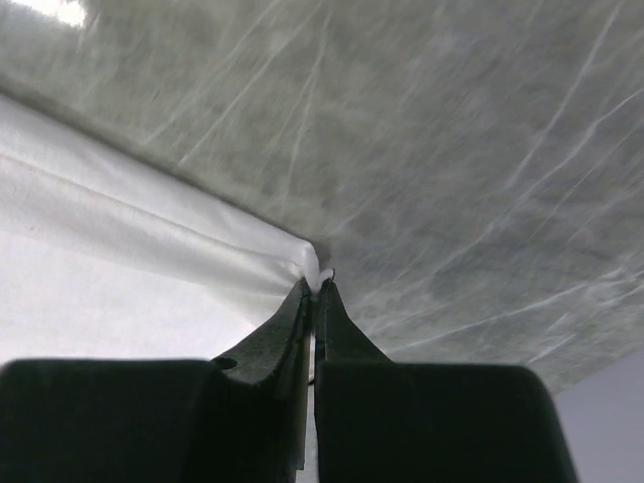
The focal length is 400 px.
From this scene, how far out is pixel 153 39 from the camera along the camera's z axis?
9.2cm

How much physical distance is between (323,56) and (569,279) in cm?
14.7

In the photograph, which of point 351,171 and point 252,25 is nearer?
point 252,25

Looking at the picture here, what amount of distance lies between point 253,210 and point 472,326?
0.415 feet

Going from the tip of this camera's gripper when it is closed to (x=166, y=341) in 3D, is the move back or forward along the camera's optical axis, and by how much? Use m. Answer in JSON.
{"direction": "forward", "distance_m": 0.027}

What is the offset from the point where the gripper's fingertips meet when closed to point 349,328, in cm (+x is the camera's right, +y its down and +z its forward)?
(1.0, 0.3, -5.2)

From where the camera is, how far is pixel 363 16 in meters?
0.094

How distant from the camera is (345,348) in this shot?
8.4cm

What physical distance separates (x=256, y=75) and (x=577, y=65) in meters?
0.087

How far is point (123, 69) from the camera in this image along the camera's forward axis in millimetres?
96

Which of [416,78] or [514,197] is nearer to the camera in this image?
[416,78]

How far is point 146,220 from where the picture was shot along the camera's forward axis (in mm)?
127

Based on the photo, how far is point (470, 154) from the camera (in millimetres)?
124

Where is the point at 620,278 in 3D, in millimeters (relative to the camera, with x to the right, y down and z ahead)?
(133, 18, 179)

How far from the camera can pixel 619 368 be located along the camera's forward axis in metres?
0.245

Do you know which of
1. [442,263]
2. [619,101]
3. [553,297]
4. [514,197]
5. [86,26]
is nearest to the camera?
[86,26]

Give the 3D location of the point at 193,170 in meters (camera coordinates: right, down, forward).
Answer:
(-0.041, -0.021, 0.118)

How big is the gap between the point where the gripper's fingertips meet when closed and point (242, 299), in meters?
0.031

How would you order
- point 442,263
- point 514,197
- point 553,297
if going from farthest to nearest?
1. point 553,297
2. point 442,263
3. point 514,197

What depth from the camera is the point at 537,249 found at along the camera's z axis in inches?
6.25

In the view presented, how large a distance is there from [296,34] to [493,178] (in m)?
0.078

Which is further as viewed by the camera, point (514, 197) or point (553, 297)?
point (553, 297)

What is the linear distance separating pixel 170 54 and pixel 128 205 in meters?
0.050

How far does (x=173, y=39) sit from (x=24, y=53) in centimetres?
3.5

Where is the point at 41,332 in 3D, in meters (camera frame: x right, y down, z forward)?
(-0.120, 0.039, 0.163)

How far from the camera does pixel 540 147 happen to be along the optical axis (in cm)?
12.5

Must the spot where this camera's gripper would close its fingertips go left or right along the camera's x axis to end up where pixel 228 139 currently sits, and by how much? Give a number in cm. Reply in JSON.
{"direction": "left", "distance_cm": 2.3}
